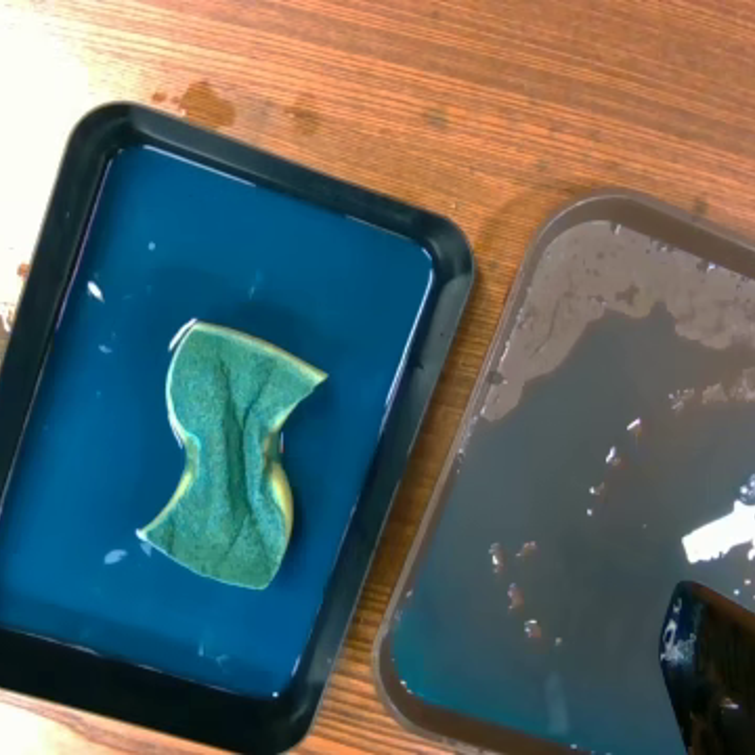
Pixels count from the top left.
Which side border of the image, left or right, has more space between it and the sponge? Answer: right
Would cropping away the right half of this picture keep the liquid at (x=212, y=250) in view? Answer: yes
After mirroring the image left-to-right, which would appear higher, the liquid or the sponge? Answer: the liquid
